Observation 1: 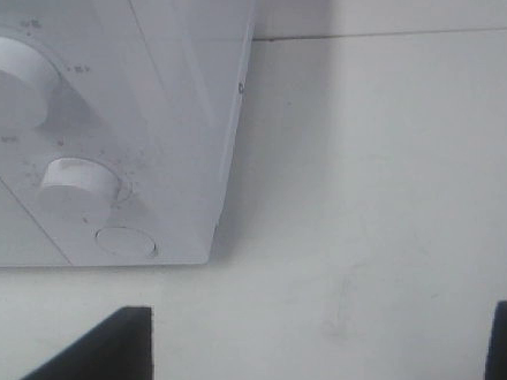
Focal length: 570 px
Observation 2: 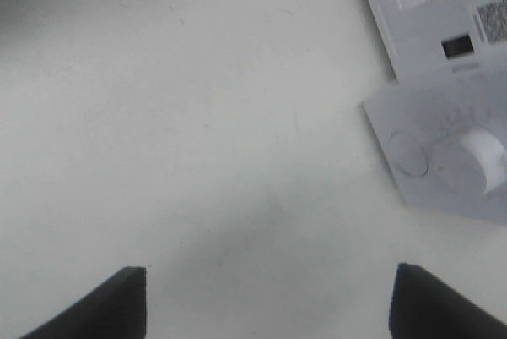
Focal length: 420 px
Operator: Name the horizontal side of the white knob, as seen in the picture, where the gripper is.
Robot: left
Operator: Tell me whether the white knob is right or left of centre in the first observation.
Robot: left
